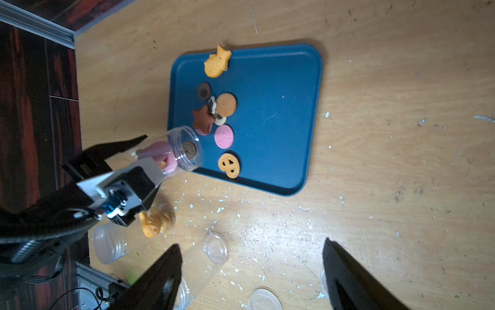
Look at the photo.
distance from fingertips to the blue tray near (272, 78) (cm) = 25.9
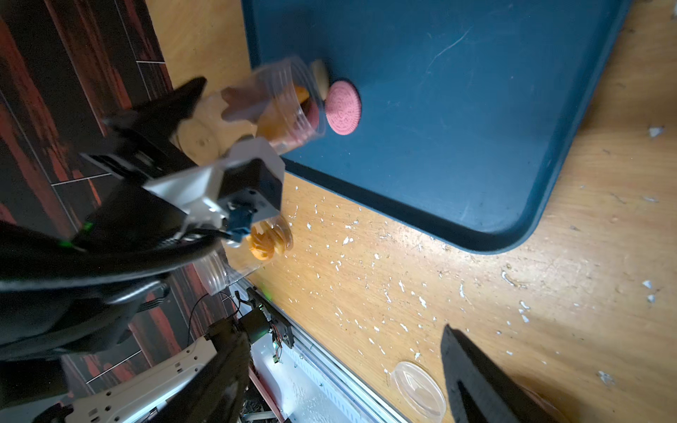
distance from fingertips to the dark blue plastic tray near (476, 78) (cm) = 15.4
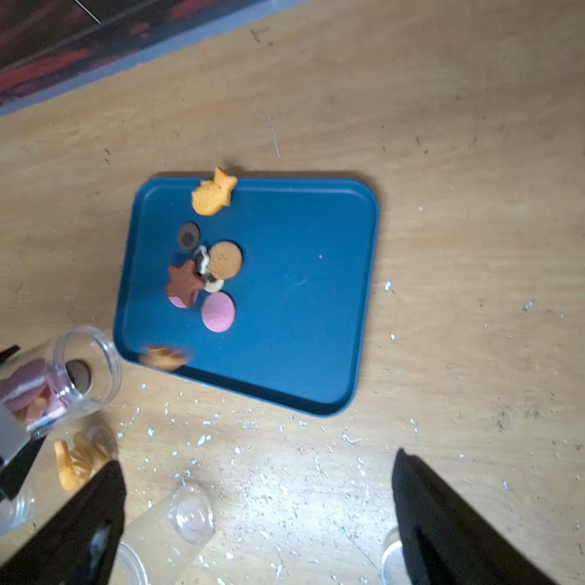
distance from fingertips to the blue tray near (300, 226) (cm) = 28.2
